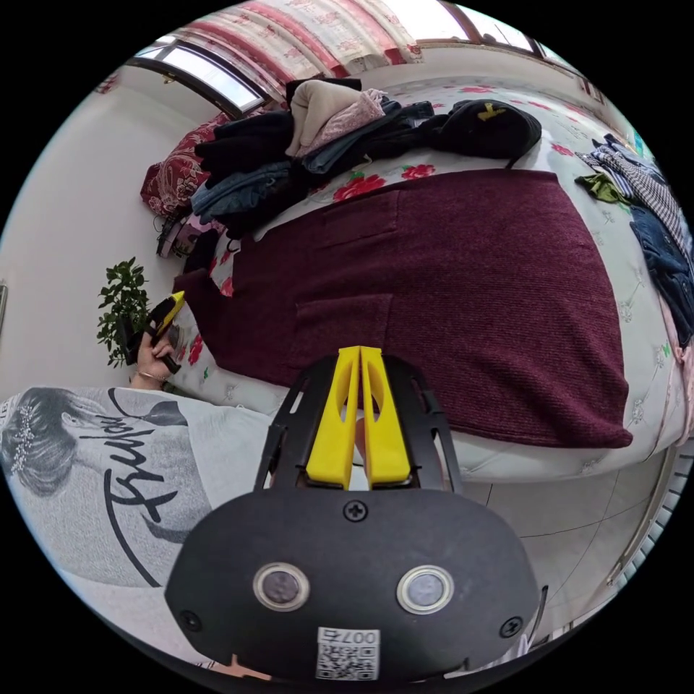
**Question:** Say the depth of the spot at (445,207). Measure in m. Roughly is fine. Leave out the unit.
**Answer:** 0.27

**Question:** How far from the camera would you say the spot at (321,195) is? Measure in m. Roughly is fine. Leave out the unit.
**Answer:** 0.48

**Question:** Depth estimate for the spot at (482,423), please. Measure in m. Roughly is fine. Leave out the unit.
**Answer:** 0.18

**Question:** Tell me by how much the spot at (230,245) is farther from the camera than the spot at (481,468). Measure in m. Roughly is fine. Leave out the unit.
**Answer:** 0.51

